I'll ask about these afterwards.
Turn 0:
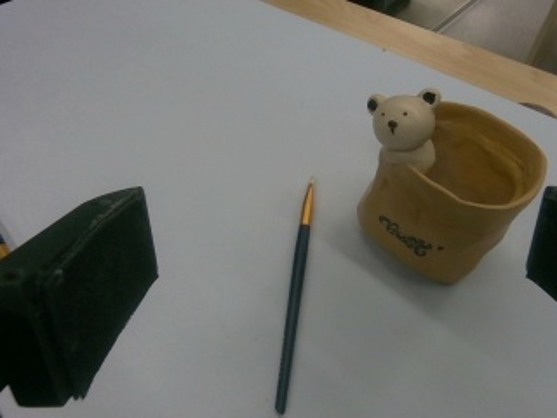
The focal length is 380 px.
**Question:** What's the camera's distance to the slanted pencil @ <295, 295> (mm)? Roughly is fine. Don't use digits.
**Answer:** Two hundred nineteen millimetres.

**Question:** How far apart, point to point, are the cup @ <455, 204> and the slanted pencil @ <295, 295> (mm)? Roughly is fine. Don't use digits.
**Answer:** One hundred three millimetres.

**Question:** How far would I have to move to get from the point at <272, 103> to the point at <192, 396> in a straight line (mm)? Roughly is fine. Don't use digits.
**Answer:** Two hundred thirty-four millimetres.

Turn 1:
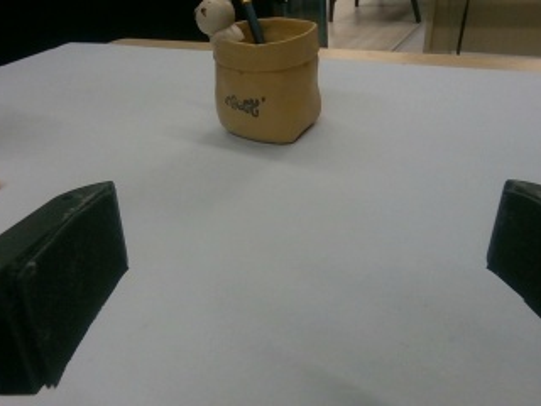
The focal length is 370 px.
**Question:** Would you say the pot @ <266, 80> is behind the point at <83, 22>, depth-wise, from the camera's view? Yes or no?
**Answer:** No.

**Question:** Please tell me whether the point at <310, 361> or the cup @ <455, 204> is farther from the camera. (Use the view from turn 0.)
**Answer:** The point at <310, 361>.

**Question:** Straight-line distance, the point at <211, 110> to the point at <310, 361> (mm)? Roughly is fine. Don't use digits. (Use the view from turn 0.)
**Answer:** Two hundred twenty-four millimetres.

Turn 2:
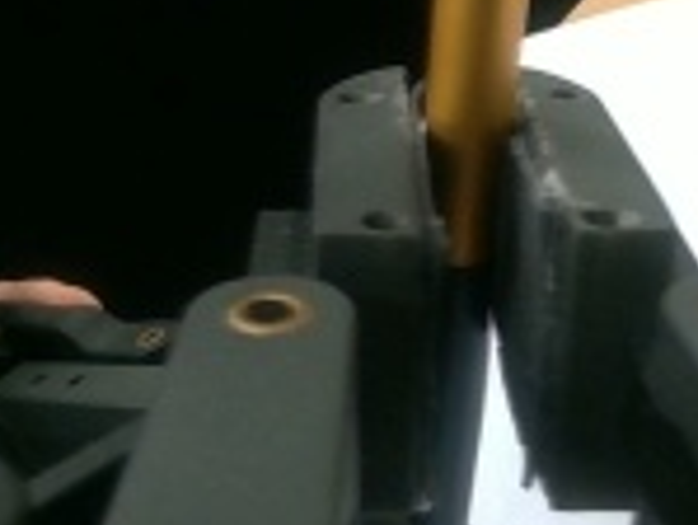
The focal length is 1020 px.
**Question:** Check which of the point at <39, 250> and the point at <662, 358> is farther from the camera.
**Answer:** The point at <39, 250>.

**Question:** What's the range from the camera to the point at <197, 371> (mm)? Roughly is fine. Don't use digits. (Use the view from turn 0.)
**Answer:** Two hundred two millimetres.

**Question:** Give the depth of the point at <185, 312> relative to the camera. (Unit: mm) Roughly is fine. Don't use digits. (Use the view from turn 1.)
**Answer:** One hundred seventy-five millimetres.

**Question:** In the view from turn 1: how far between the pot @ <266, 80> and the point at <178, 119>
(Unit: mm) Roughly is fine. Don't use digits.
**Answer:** One hundred twenty-six millimetres.

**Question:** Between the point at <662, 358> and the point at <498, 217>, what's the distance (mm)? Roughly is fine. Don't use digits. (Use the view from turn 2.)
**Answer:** Thirty-two millimetres.

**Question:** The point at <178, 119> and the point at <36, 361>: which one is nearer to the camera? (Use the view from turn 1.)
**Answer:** The point at <36, 361>.

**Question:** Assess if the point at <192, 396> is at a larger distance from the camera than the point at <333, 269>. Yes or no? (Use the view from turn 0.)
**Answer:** No.

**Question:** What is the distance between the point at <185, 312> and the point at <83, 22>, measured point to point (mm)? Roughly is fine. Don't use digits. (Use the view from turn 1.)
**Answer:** One thousand four hundred two millimetres.

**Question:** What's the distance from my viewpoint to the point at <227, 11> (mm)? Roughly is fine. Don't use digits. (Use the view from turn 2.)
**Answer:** One thousand two hundred thirty-nine millimetres.

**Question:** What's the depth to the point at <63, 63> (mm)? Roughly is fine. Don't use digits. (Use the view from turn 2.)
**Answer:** One thousand one hundred fifty-six millimetres.

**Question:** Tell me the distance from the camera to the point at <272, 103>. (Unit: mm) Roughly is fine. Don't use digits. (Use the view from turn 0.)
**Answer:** Three hundred thirty-one millimetres.

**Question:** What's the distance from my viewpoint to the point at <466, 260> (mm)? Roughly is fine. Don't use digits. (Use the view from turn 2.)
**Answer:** One hundred seven millimetres.

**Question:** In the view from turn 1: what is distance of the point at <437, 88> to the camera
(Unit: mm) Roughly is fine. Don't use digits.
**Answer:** Three hundred thirty-two millimetres.

